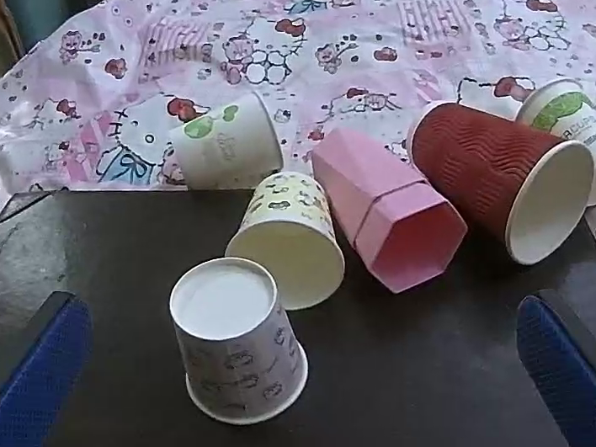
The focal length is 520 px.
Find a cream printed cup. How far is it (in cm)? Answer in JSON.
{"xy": [247, 369], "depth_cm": 23.5}
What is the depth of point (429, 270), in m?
0.321
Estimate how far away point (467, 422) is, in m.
0.238
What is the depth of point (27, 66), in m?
0.571
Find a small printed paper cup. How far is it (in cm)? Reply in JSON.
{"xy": [228, 148], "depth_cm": 40.6}
